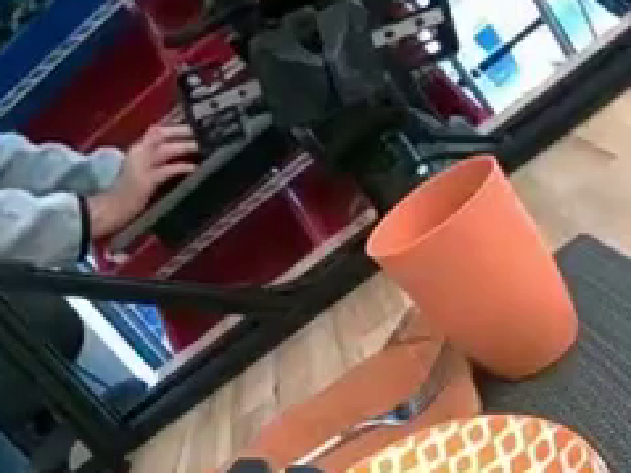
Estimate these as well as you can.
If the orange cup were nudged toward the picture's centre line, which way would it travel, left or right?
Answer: left
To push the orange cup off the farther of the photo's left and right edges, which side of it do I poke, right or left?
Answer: right
